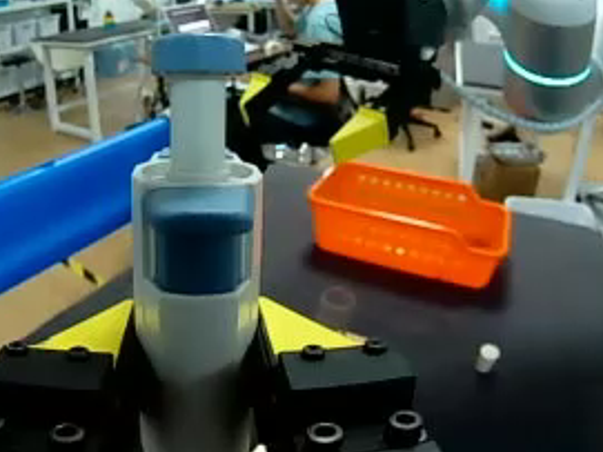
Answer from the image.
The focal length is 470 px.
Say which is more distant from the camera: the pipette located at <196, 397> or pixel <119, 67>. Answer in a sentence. Comparing the pipette located at <196, 397> with pixel <119, 67>, the object at greater depth is pixel <119, 67>.
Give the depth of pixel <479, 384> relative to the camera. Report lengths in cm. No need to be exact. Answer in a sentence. The distance between the lens and pixel <479, 384> is 49 cm.
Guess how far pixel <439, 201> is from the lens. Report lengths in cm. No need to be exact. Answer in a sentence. The depth of pixel <439, 201> is 74 cm.
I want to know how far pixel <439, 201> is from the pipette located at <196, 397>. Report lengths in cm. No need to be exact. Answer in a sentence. Pixel <439, 201> and the pipette located at <196, 397> are 69 cm apart.
